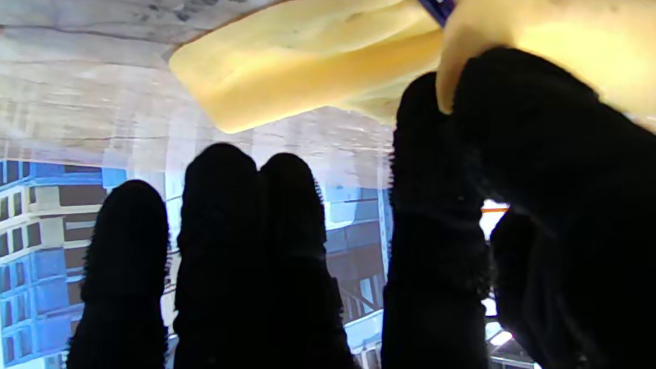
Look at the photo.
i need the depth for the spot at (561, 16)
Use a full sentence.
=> The photo places the spot at (561, 16) at a depth of 3.9 inches.
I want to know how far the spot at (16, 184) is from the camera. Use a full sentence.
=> The spot at (16, 184) appears at a camera distance of 14.9 inches.
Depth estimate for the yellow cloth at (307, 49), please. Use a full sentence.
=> The yellow cloth at (307, 49) is at a depth of 5.5 inches.
